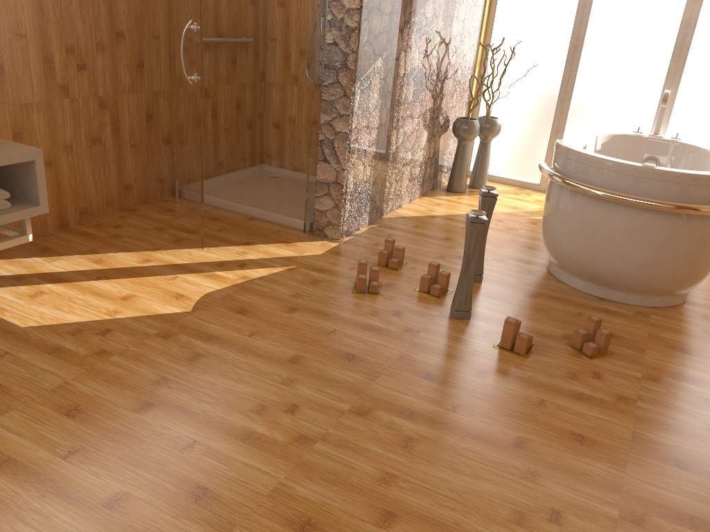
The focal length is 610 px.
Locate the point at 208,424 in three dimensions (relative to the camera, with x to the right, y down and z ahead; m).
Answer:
(-0.44, 0.48, 1.86)

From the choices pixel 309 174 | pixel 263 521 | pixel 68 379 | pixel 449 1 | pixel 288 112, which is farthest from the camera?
pixel 288 112

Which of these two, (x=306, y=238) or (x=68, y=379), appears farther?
(x=306, y=238)

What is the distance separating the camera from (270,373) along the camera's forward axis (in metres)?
2.15

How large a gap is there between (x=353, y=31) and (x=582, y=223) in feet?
4.69

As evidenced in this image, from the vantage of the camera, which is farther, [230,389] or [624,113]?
[624,113]

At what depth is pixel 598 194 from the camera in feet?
8.79

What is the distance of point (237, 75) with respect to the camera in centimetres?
418

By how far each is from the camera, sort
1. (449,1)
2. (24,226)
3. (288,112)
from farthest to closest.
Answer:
(288,112) > (449,1) > (24,226)

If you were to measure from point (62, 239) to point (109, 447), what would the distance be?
1.70 m

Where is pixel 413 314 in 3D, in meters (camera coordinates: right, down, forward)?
(0.26, 0.21, 2.68)

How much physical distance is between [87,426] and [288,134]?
122 inches

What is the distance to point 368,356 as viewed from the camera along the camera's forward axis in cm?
231

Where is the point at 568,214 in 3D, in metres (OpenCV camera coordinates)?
(1.01, -0.24, 2.91)

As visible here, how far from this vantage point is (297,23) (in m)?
4.22

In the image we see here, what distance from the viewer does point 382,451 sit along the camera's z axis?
1.82 metres

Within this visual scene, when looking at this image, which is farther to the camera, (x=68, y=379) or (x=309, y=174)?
(x=309, y=174)

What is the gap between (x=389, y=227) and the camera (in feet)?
12.2

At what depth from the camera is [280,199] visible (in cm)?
401

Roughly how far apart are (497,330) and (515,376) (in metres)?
0.36

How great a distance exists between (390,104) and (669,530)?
2.55 meters

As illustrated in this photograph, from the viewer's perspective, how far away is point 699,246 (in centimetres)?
273

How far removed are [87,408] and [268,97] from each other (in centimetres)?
312
